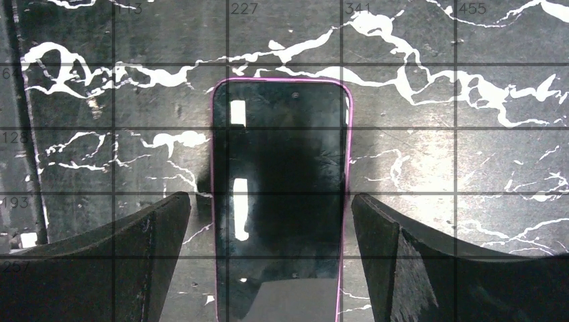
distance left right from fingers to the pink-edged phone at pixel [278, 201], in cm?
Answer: Right by 0.4 cm.
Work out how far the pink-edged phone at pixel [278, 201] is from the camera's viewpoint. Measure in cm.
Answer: 16.3 cm.
